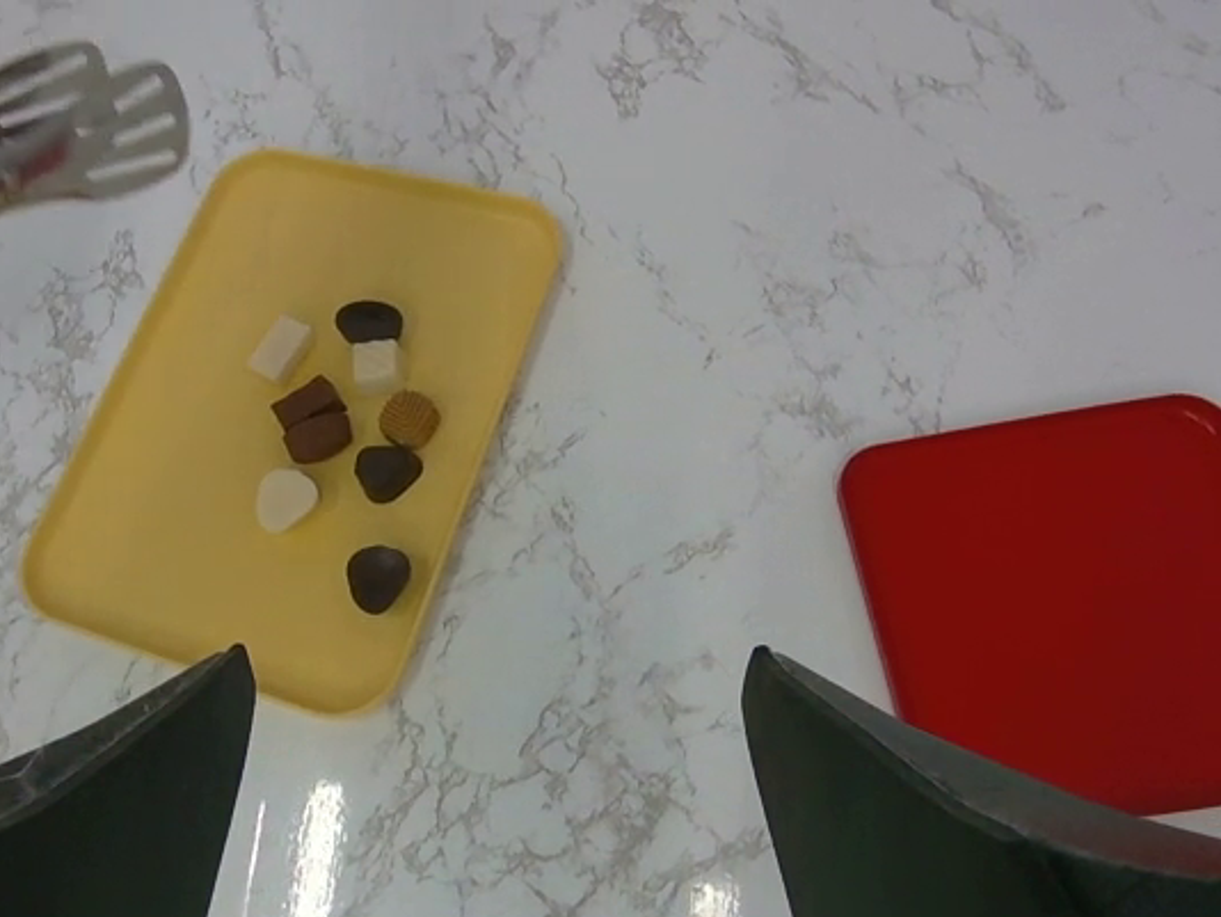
How broad is the chocolate seen at (378,572)? Report lengths in mm. No need to be exact. Leave out the unit.

33

Please give distance of the yellow tray seen at (149,554) from the chocolate seen at (378,572). Report lengths in mm. No need to be exact. Leave out the unit.

135

Find the distance between the yellow tray seen at (149,554) and the camera. Report lengths in mm. No need to be exact. Leave out the unit.

473

What's the depth to the red tray seen at (1048,561)? Report lengths in mm. No need to be exact. Leave out the unit.

410

